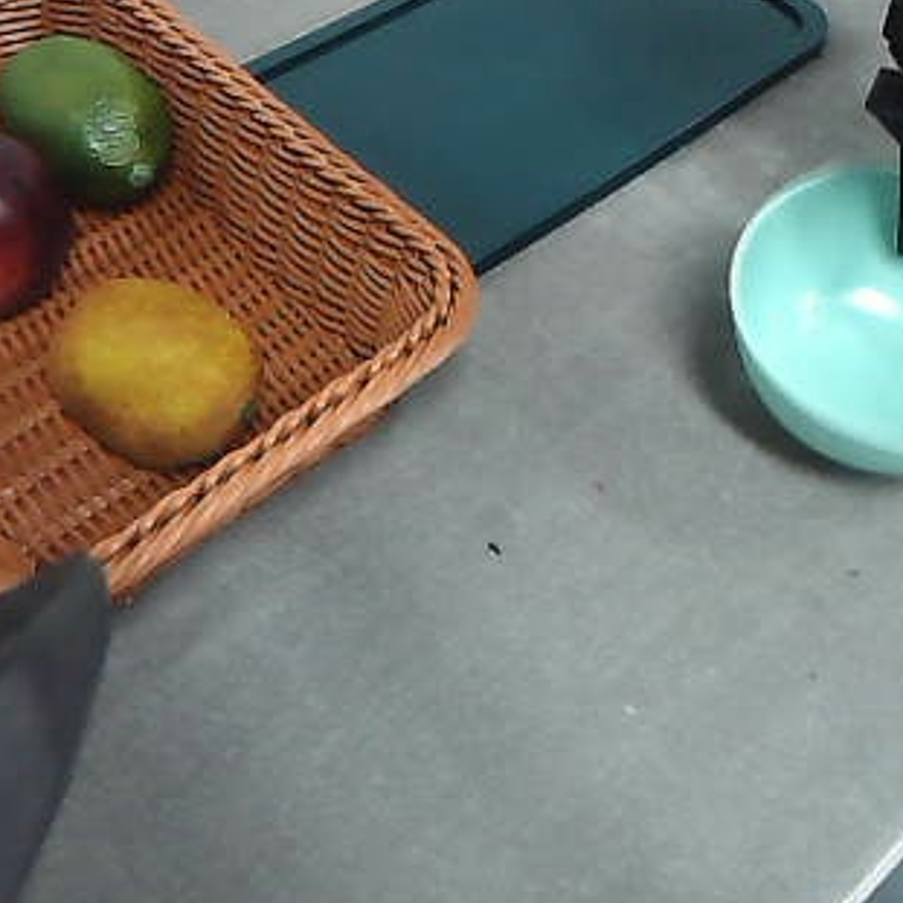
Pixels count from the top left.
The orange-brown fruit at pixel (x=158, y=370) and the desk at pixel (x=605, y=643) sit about 17 centimeters from each other.
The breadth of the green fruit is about 5 centimeters.
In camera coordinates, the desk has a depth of 42 centimeters.
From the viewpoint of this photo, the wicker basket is 48 centimeters away.
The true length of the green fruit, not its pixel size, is 8 centimeters.
